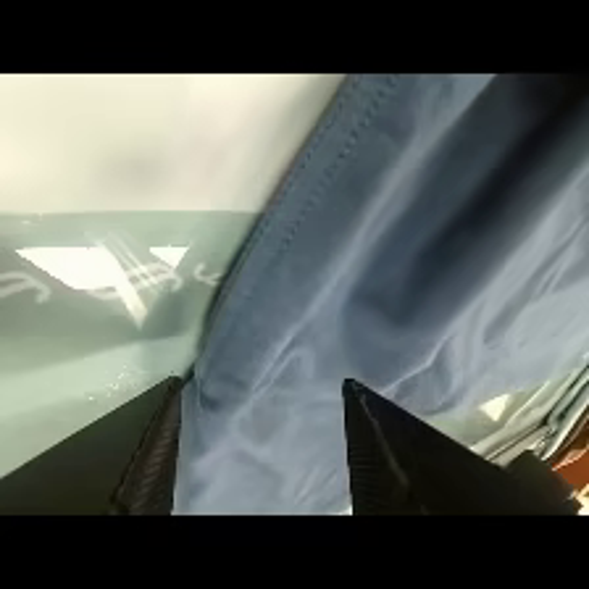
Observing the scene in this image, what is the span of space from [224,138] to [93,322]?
0.06m

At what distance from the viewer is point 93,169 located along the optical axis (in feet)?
0.43

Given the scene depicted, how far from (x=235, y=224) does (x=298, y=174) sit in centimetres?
2.3

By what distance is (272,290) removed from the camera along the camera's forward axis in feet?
0.62

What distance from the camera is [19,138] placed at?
0.12m

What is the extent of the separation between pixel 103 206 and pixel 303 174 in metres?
0.06

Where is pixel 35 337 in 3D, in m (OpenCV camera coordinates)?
(-0.056, 0.008, 0.148)

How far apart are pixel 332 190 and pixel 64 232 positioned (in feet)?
0.25

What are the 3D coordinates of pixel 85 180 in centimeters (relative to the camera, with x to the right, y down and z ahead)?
(-3.9, -2.6, 13.0)

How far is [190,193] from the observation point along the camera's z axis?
0.15 meters

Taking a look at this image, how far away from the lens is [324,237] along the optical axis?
0.18 metres

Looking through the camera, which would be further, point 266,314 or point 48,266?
point 266,314

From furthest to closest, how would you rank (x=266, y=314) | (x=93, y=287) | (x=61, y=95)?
1. (x=266, y=314)
2. (x=93, y=287)
3. (x=61, y=95)

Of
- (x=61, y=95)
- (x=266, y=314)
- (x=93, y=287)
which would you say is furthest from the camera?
(x=266, y=314)

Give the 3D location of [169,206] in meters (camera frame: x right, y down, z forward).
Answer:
(-0.025, -0.023, 0.150)

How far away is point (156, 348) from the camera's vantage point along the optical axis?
0.18 metres

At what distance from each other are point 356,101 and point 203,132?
47 millimetres

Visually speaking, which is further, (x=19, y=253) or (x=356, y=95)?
(x=356, y=95)

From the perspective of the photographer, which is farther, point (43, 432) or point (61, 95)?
point (43, 432)

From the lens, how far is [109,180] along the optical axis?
5.29 inches

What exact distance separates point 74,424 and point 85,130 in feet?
0.29

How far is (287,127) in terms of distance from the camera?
16.0 cm

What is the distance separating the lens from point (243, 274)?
0.19m
